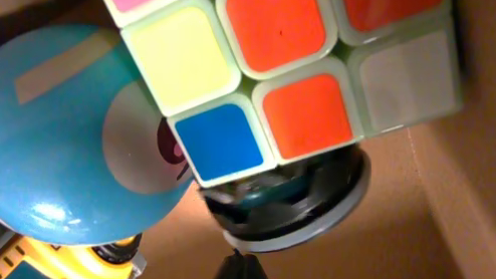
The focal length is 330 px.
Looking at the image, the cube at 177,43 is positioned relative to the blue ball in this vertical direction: up.
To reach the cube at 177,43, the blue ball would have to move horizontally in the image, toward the right.
